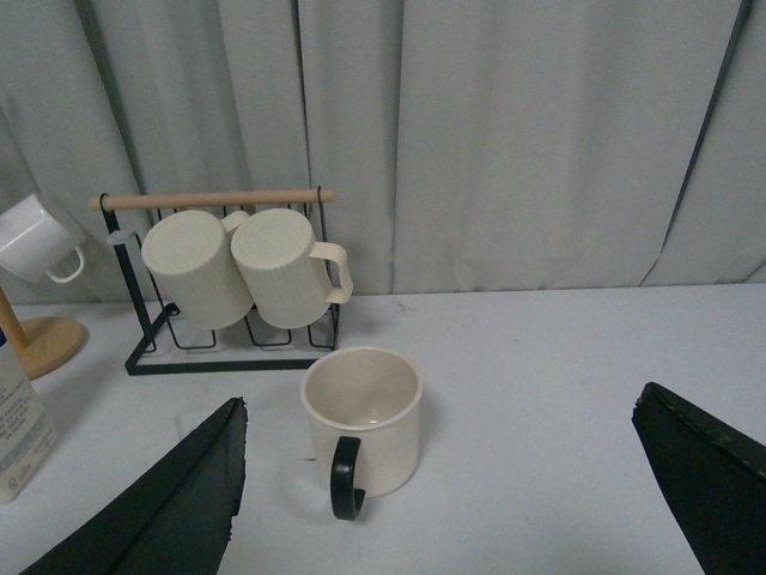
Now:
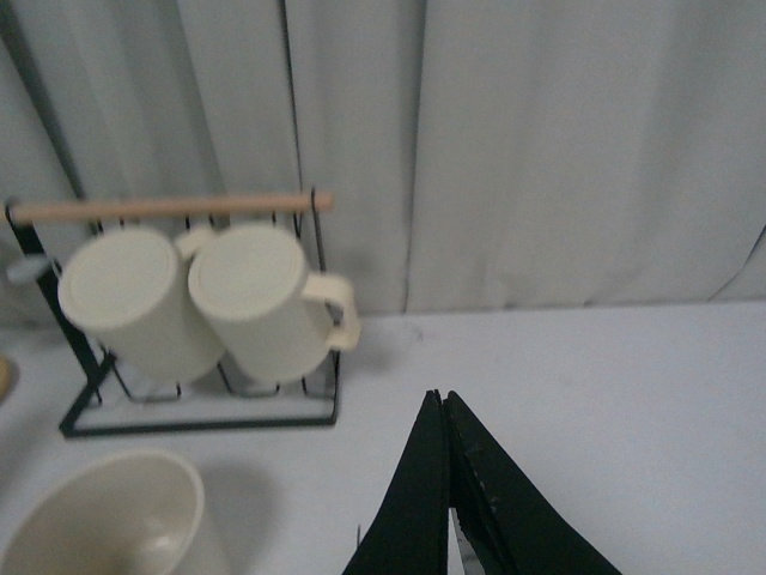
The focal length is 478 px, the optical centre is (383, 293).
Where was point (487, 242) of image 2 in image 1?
[454, 233]
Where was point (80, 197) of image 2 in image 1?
[148, 194]
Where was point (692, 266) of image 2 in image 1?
[620, 255]
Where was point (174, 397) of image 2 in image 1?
[211, 346]
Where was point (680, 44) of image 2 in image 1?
[585, 85]
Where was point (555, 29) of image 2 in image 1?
[493, 74]
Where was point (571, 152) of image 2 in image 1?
[513, 162]
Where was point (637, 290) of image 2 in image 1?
[579, 275]
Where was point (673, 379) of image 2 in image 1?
[600, 339]
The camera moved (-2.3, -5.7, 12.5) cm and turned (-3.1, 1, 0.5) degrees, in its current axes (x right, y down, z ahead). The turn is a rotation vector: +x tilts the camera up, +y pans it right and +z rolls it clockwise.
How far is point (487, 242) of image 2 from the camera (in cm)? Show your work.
Match in image 1: (454, 233)
Lens distortion: small
Without the rotation = (454, 233) rotated by (3.1, -1, -0.5) degrees = (445, 206)
Parallax in x = 445 - 487 = -42 px
Pixels from centre = 445 - 383 = 62 px
Depth = (focal length * move right - pixels from centre * move ahead) / parallax = (478 * (-2.3) - 62 * 12.5) / (-42) = (-1099.4 - 775) / (-42) = -1874.4 / (-42) = 44.6 cm
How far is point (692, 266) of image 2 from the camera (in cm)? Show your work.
Match in image 1: (620, 255)
Lens distortion: small
Without the rotation = (620, 255) rotated by (3.1, -1, -0.5) degrees = (611, 227)
Parallax in x = 611 - 692 = -81 px
Pixels from centre = 611 - 383 = 228 px
Depth = (focal length * move right - pixels from centre * move ahead) / parallax = (478 * (-2.3) - 228 * 12.5) / (-81) = (-1099.4 - 2850) / (-81) = -3949.4 / (-81) = 48.8 cm
